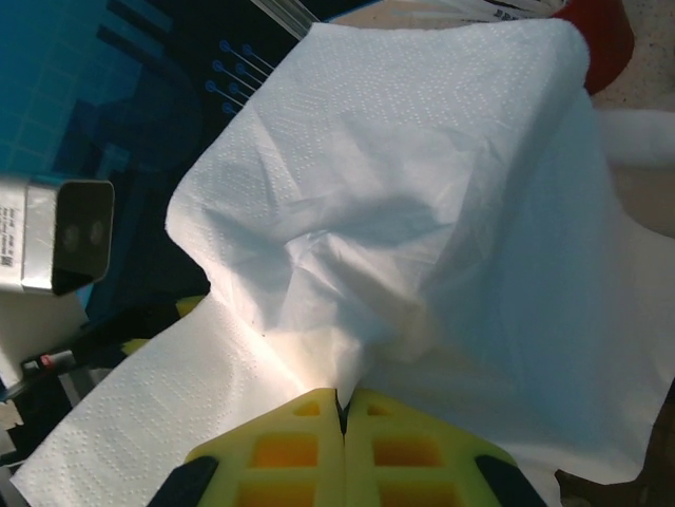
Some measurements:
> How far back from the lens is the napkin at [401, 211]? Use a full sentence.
Looking through the camera, the napkin at [401, 211] is about 9.9 cm away.
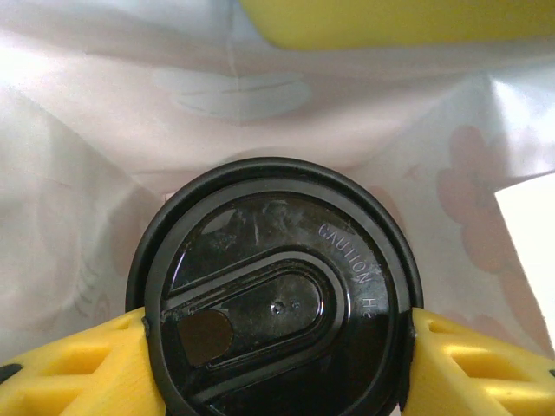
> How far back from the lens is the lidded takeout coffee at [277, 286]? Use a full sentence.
Looking through the camera, the lidded takeout coffee at [277, 286] is about 9.1 cm away.
